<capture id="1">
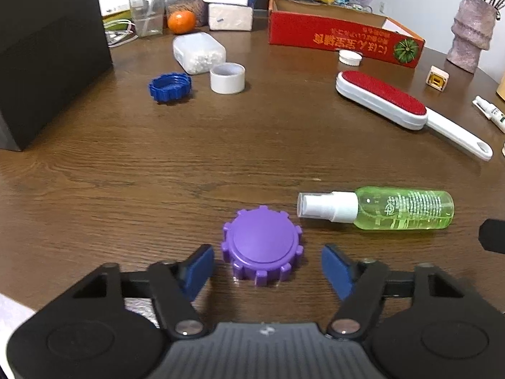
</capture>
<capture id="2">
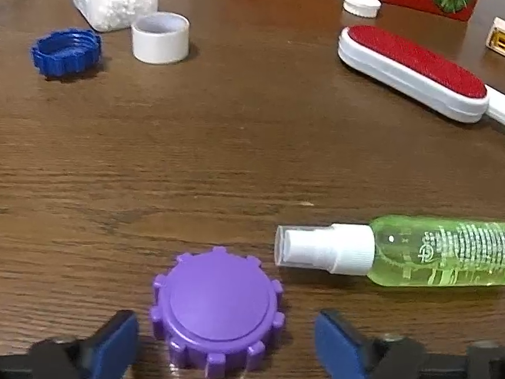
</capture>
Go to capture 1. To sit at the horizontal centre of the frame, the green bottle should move left.
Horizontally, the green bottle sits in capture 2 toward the right.
